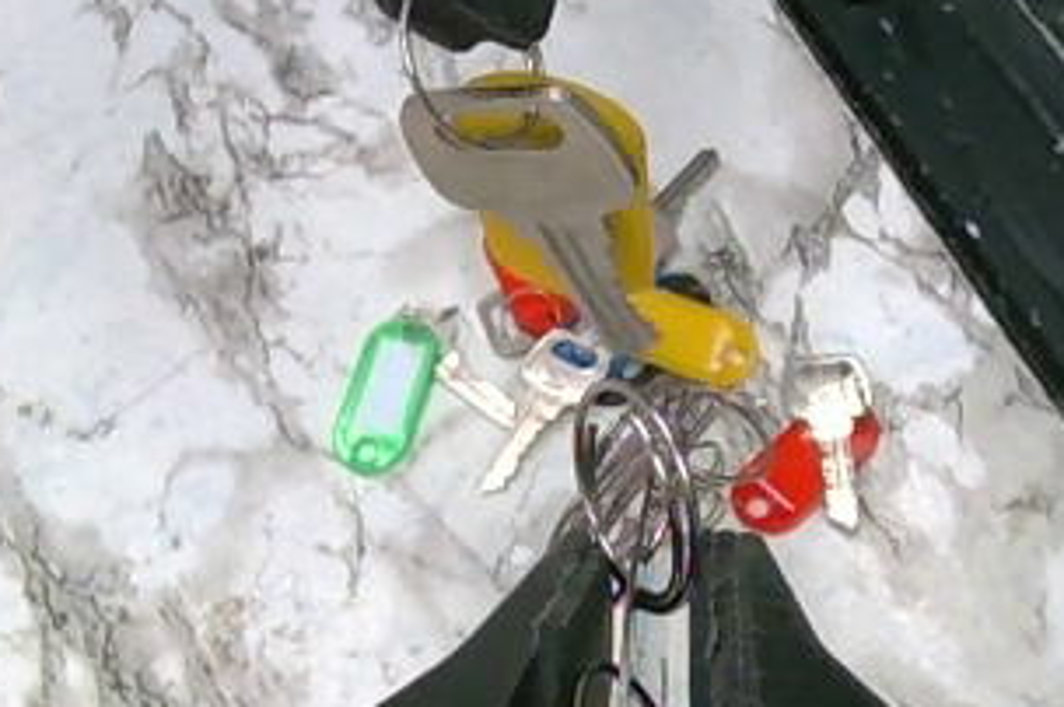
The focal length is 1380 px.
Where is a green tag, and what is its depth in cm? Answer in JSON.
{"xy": [397, 376], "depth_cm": 39.3}
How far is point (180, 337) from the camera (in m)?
0.406
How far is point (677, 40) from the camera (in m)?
0.456
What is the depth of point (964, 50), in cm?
45.0
